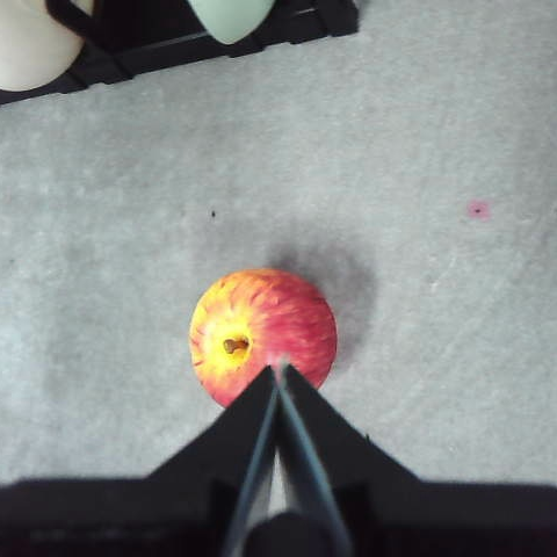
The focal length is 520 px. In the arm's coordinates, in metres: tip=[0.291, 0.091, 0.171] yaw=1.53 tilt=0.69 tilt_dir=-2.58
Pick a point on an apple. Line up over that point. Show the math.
Apple: pixel (262, 318)
Where the gripper would land: (405, 377)
Gap right in the picture ≈ -0.053 m
Gap up in the picture ≈ 0.026 m
Picture right, in the arm's axes = (cos(yaw), sin(yaw)) = (cos(1.53), sin(1.53)) = (0.041, 0.999)
Picture up, in the arm's axes = (-sin(yaw), cos(yaw)) = (-0.999, 0.041)
Move = gap right · picture right + gap up · picture up = -0.053 · (0.041, 0.999) + 0.026 · (-0.999, 0.041) = (-0.028, -0.052) m
Target = tip + move = (0.291, 0.091) + (-0.028, -0.052) = (0.263, 0.039) m
Length of the move = √((-0.028)² + (-0.052)²) = 0.059 m
Lined up before moving (within 0.02 m)? 0.059 ≥ 0.02, so no
